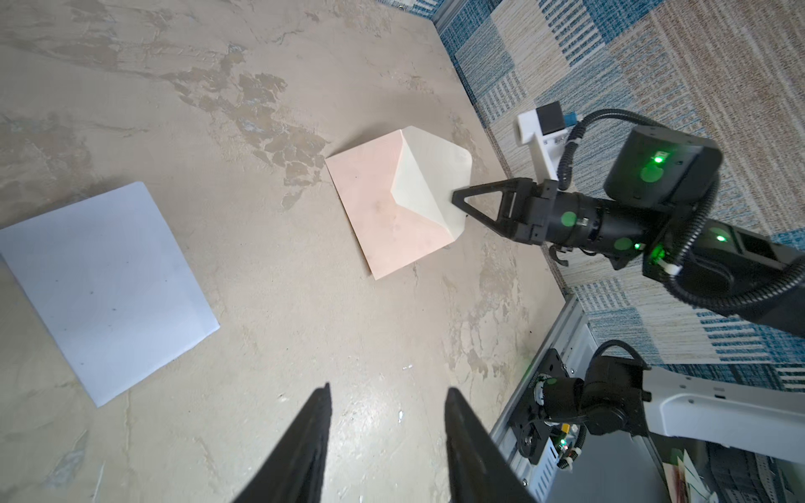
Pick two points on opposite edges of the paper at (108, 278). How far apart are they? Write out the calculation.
Physical span ≈ 12.9 cm
Edge pixels: (64, 207), (163, 365)
Span in the image = √((163 − 64)² + (365 − 207)²) = 186 px
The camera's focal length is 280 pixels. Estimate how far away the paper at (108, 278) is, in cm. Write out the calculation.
Distance = focal length × physical span / span in the image = 280 × 12.9 / 186 = 19.4 cm
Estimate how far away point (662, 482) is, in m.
0.634
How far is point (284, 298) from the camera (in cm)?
28.7
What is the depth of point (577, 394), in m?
0.420
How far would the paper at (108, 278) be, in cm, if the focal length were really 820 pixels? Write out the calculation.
Distance = focal length × physical span / span in the image = 820 × 12.9 / 186 = 56.9 cm
